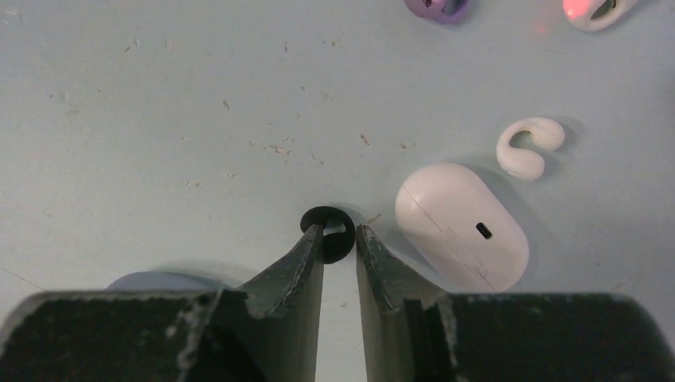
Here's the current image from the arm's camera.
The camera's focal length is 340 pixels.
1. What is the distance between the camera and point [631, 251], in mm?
164mm
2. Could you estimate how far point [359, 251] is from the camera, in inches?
4.9in
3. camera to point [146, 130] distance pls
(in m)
0.153m
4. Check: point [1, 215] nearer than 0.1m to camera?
No
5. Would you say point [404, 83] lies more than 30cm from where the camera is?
No
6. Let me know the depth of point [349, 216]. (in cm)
16.2cm
